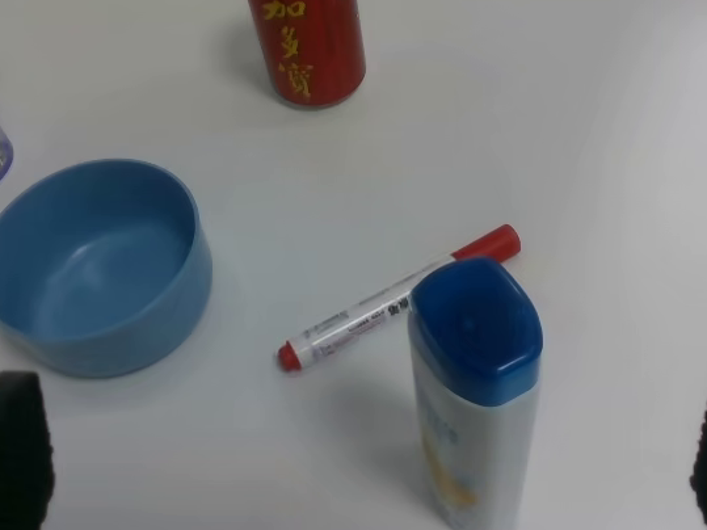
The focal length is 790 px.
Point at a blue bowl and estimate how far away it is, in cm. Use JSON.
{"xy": [95, 261], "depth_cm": 44.5}
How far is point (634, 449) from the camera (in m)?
0.35
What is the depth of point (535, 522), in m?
0.34
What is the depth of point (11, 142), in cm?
52.3
